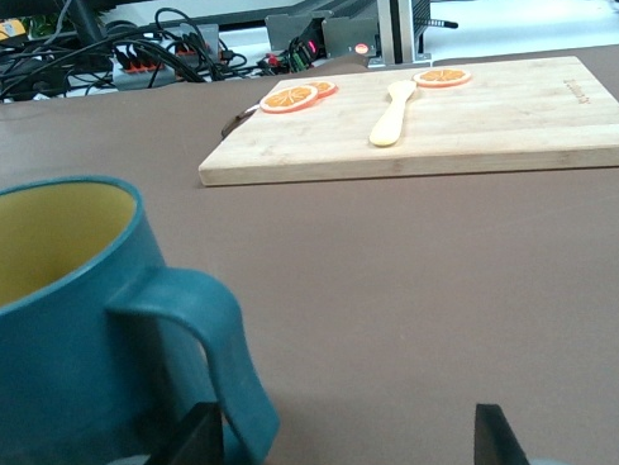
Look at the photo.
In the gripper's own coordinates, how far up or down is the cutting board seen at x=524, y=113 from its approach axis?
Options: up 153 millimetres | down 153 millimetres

up 153 millimetres

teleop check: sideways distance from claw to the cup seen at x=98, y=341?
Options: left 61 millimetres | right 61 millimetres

left 61 millimetres

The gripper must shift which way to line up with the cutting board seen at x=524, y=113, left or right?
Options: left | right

right

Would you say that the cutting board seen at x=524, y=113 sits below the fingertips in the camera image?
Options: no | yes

no

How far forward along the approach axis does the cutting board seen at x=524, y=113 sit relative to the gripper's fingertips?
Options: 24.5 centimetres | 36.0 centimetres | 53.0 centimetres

24.5 centimetres

